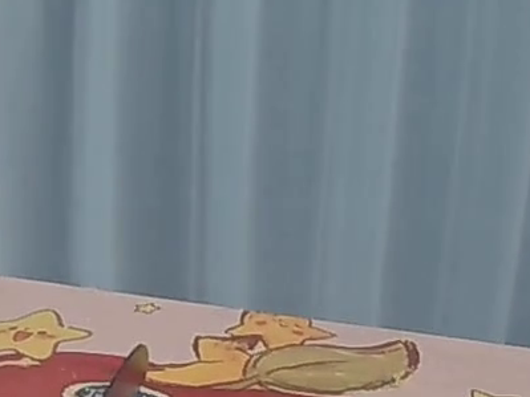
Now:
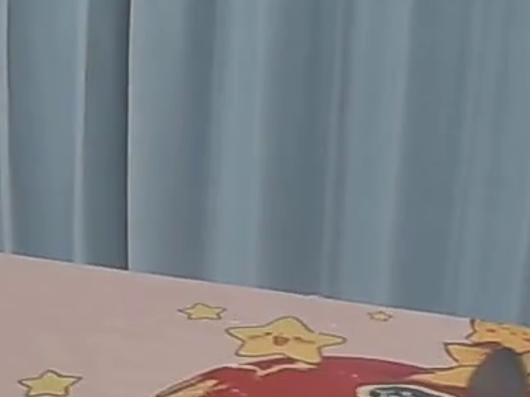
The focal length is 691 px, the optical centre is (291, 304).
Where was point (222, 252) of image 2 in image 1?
[83, 242]
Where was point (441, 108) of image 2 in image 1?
[296, 89]
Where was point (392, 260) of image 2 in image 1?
[251, 249]
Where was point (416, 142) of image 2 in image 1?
[271, 125]
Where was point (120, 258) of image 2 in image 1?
out of view
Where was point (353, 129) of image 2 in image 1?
[209, 113]
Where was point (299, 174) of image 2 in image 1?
[157, 161]
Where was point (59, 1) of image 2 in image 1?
out of view
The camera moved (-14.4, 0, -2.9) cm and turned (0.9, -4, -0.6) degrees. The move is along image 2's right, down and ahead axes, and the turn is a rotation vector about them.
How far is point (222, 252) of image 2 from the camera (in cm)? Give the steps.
Match in image 1: (83, 242)
Lens distortion: too large to triangulate
Depth by eye ~ 114.2 cm
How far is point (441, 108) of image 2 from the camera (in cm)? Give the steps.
Match in image 1: (296, 89)
Lens distortion: too large to triangulate
Depth by eye ~ 97.6 cm
